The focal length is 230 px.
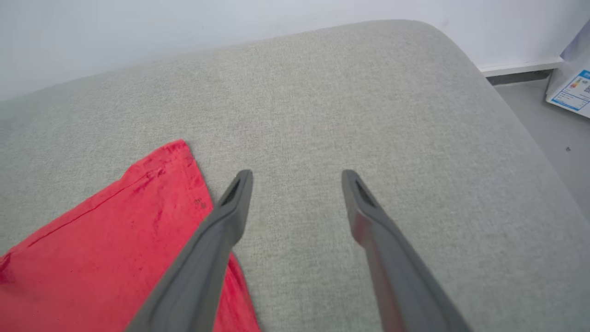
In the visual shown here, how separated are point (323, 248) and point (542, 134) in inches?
29.53

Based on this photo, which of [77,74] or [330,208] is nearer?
[330,208]

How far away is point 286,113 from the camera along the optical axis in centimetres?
25.0

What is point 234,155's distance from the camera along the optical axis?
22.7 centimetres

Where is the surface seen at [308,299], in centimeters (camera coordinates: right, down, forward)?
(1.0, 9.9, 16.2)

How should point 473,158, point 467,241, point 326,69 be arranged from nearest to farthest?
point 467,241, point 473,158, point 326,69

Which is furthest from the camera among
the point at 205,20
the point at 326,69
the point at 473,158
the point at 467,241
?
the point at 205,20

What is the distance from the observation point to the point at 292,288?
0.17 metres

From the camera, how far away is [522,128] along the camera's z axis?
0.22 metres

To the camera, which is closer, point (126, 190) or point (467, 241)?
point (467, 241)

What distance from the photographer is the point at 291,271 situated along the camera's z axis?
171 mm

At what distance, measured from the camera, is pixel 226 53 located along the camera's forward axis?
1.151ft

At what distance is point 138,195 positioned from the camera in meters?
0.21

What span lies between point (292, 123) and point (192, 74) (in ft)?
0.62

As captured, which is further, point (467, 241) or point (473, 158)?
point (473, 158)

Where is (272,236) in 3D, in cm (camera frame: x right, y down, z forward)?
(-1.8, 6.0, 18.5)

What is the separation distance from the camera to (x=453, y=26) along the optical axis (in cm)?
52.1

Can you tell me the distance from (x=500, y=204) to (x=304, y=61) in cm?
26.3

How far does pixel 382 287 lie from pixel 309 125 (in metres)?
0.19

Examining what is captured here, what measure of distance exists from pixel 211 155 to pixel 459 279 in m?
0.23

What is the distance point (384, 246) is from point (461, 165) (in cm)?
18.2

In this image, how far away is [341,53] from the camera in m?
0.30

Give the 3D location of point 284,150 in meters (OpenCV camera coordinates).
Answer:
(-0.010, -0.013, 0.224)
